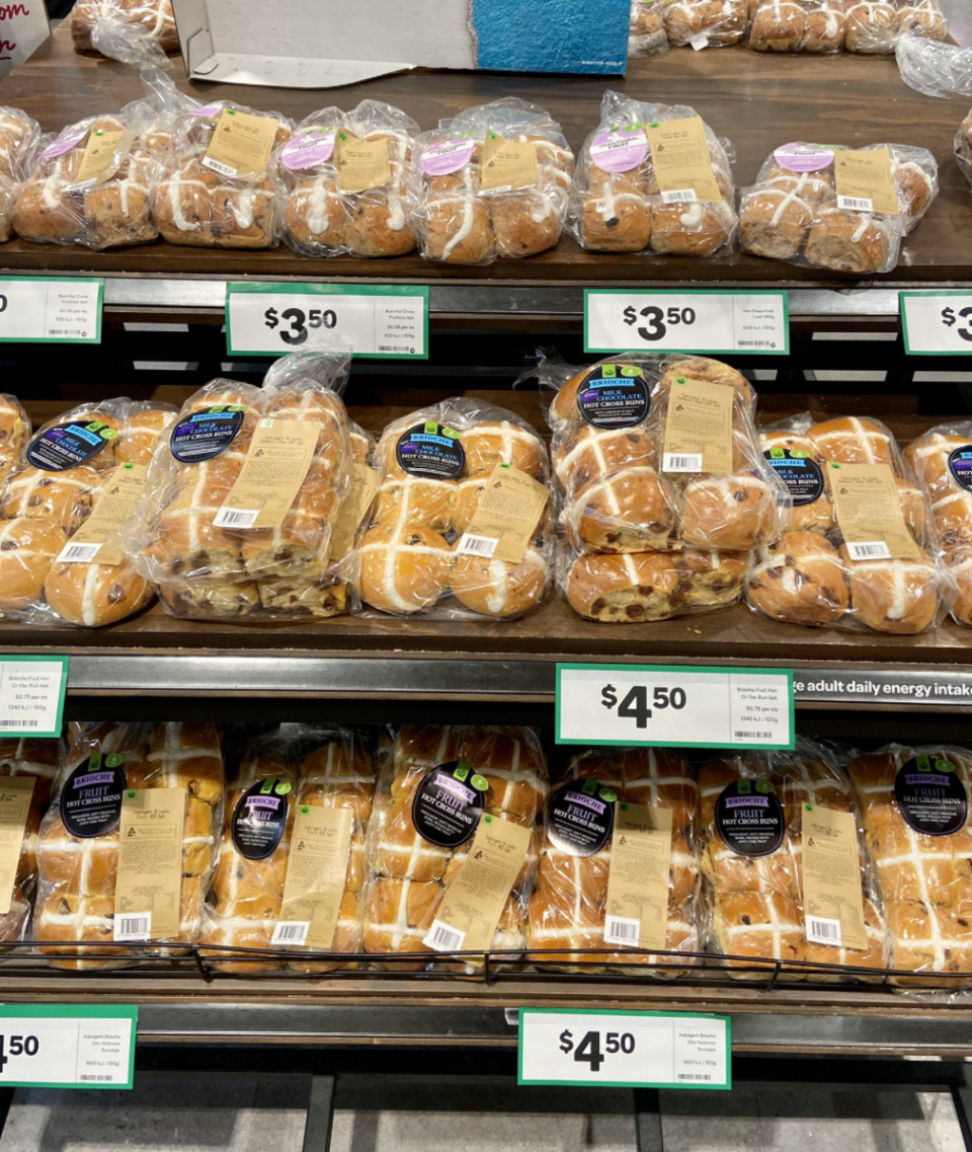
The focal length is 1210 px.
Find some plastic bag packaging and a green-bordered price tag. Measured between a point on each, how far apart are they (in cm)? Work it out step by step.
Plastic bag packaging: pixel (229, 537), depth ≈ 93.5 cm
Green-bordered price tag: pixel (673, 705), depth ≈ 95.9 cm
Offset across the image ≈ 37.1 cm
Depth offset = 95.9 − 93.5 = 2.4 cm
Distance = √(offset across the image² + depth offset²) = √(37.1² + 2.4²) = 37.2 cm
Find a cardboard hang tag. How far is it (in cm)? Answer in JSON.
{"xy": [639, 876], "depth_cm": 106.4}
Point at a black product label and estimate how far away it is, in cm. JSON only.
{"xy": [450, 804], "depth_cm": 107.8}
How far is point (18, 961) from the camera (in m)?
1.074
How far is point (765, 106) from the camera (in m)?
1.304
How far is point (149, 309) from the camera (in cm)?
108.8
